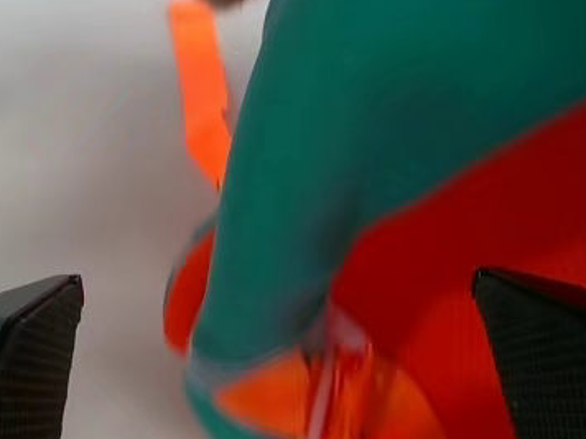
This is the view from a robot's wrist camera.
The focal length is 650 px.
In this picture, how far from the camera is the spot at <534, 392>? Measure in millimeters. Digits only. 90
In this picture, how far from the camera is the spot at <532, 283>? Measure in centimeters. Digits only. 9.2
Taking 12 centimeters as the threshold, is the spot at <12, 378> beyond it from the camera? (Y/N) N
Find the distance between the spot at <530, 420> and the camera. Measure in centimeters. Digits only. 9.1
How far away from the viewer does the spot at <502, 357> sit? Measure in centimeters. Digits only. 9.9
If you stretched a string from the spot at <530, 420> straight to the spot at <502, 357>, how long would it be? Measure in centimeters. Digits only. 1.1
